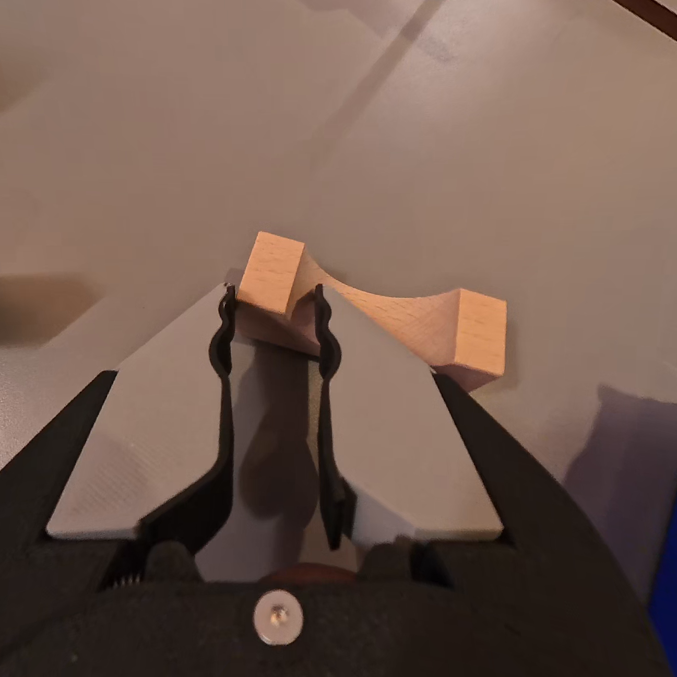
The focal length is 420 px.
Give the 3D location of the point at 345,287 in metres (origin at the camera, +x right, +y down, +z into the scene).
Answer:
(0.001, -0.021, 0.172)

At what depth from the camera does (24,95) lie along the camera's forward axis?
16.9 centimetres

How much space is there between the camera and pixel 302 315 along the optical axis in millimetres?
148

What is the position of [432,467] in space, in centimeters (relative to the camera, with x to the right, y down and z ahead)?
(1.5, 2.2, 7.7)

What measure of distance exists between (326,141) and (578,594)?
189 millimetres

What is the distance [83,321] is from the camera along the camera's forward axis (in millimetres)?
150

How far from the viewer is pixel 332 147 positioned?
197 mm

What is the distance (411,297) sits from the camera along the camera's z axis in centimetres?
18.4

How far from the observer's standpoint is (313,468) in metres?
0.155

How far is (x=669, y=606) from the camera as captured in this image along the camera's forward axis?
16.2cm

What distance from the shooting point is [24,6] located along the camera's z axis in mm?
182

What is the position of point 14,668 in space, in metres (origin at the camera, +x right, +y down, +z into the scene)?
(-0.035, 0.035, 0.041)

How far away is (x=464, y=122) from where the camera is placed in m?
0.217

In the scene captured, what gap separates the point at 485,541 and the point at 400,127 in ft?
0.636
